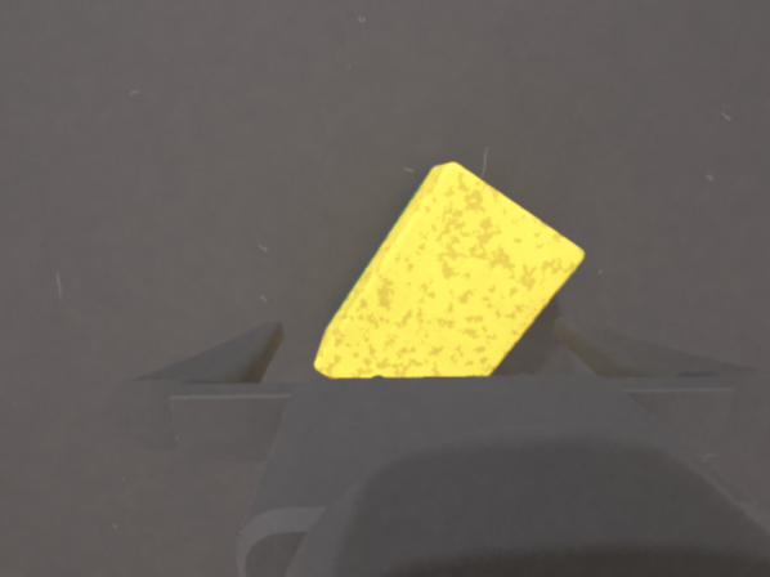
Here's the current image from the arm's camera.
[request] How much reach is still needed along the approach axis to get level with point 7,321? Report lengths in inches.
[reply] About 1.7in
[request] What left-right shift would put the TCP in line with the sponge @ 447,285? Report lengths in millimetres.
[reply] Right 11mm
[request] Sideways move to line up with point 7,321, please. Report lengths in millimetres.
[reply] Left 209mm
